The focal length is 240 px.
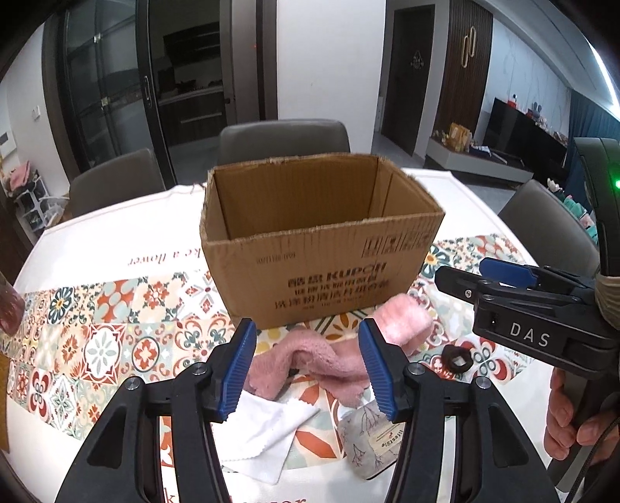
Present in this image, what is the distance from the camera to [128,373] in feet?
0.733

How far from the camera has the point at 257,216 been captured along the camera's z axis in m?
0.323

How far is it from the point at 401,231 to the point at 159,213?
498mm

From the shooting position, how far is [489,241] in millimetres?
412

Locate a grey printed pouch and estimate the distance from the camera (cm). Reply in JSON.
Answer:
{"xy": [371, 441], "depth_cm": 17.8}

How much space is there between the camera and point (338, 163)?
0.962ft

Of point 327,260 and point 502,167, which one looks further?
point 502,167

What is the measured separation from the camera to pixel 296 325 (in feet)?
0.948

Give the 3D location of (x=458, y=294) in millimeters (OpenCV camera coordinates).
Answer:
(92, 19, 124)

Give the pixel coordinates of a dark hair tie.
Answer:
[457,358]

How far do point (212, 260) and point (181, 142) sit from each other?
3.413m

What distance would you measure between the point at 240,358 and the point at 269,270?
0.376ft

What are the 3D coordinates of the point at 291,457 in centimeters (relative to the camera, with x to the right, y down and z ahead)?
(-1.6, 19.7, 18.1)

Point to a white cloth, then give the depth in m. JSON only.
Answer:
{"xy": [264, 437], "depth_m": 0.186}

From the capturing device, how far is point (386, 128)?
115.91 inches

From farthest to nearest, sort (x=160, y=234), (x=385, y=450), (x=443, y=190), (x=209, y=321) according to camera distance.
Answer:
(x=443, y=190)
(x=160, y=234)
(x=209, y=321)
(x=385, y=450)

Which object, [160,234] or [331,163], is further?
[160,234]

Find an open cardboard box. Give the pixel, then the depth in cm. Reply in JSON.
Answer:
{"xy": [321, 248], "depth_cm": 19.6}

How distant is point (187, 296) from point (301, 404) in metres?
0.219

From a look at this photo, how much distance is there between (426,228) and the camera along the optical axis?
21.0cm

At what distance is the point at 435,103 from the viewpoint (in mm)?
1821

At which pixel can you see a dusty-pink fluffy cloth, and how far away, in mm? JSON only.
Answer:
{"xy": [321, 358], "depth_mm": 211}
